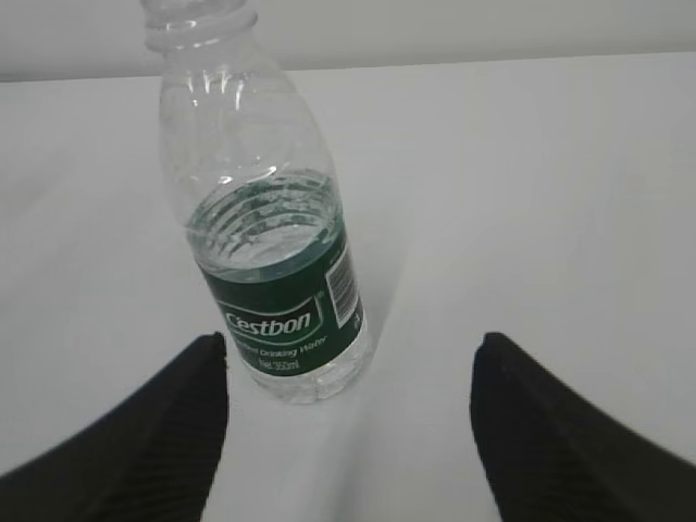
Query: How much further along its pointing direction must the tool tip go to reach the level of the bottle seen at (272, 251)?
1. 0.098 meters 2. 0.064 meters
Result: 2.
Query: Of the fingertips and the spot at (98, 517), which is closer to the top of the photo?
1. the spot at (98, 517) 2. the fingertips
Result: 2.
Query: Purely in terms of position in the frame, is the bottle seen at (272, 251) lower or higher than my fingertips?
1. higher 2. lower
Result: 1.
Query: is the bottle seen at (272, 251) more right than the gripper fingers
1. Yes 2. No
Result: 2.
